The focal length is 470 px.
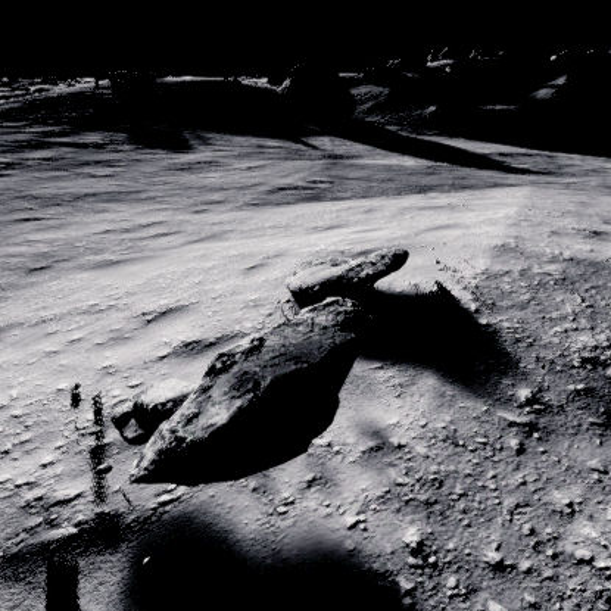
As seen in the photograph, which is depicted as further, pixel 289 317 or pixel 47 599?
pixel 289 317

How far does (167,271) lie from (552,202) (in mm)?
7698

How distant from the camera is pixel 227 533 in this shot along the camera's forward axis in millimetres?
2213

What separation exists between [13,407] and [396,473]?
3.02 m

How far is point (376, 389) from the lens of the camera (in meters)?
3.03

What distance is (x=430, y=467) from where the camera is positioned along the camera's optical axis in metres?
2.38

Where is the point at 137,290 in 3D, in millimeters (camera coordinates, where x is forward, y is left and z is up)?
(5923, 2043, 167)

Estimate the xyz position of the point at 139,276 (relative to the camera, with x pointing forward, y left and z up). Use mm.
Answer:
(6567, 2242, 385)

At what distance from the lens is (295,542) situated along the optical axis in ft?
6.86

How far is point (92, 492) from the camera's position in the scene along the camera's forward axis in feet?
8.72

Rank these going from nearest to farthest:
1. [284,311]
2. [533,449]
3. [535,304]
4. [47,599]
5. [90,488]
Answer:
1. [47,599]
2. [533,449]
3. [90,488]
4. [535,304]
5. [284,311]

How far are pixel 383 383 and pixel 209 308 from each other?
2357 mm

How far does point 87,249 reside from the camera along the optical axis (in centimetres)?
872

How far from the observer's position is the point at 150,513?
2430mm

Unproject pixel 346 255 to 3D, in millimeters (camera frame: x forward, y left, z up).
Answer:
(5628, -507, 585)

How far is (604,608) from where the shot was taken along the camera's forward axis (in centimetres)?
174

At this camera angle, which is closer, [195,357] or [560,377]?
[560,377]

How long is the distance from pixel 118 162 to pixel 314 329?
16.9 meters

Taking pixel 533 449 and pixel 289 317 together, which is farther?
pixel 289 317

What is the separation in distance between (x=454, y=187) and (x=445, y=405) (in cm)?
1162

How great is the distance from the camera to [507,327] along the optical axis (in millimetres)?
3558

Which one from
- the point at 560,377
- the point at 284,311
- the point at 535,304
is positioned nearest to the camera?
the point at 560,377

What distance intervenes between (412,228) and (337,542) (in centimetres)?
553
